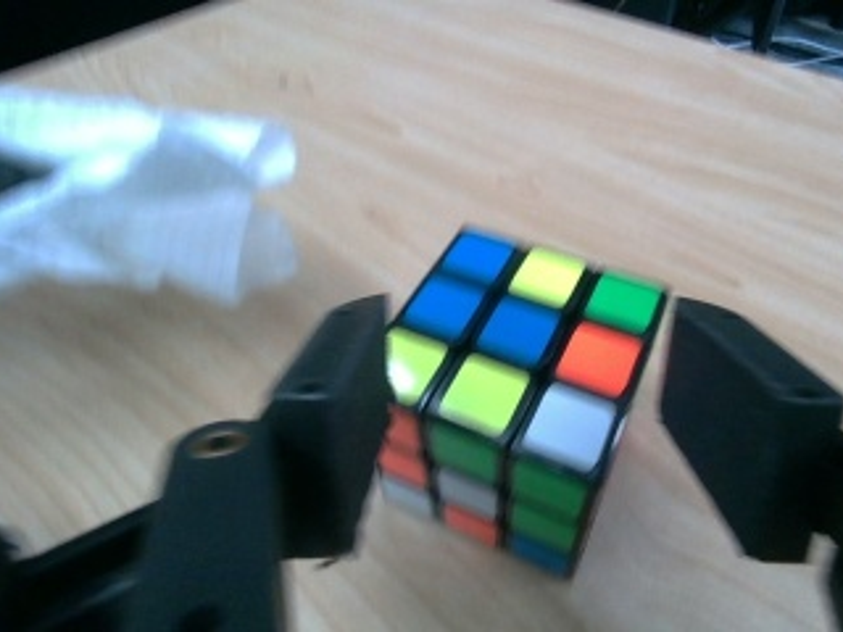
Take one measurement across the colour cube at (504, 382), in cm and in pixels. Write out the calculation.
Physical size ≈ 7.6 cm
Opposite edges: (454, 528), (550, 249)
Apparent size = sqrt((550 - 454)^2 + (528 - 249)^2) = 295 px
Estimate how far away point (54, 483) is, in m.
0.167
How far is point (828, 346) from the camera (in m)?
0.193
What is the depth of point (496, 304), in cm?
13.2
